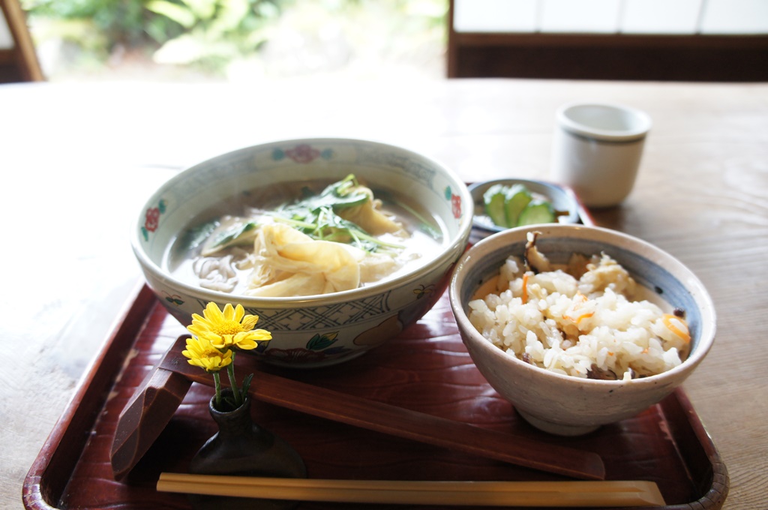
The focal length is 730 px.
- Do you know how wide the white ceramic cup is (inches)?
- It's about 2.6 inches across.
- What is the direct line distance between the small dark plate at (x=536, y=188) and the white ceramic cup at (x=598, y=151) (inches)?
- roughly 2.1 inches
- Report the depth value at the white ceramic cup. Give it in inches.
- It's 20.7 inches away.
